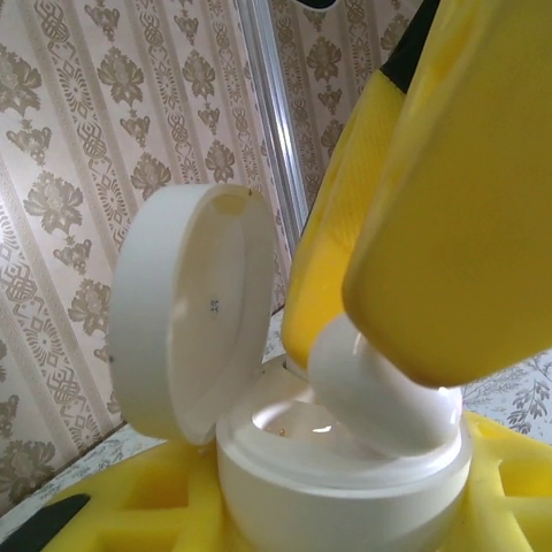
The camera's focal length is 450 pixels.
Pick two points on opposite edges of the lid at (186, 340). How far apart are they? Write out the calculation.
Real size ≈ 3.6 cm
Opposite edges: (177, 439), (202, 186)
Apparent size = √((202 − 177)² + (439 − 186)²) = 254 px
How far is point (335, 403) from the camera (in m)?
0.061
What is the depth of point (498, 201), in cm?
4.0
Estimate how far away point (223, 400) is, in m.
0.073
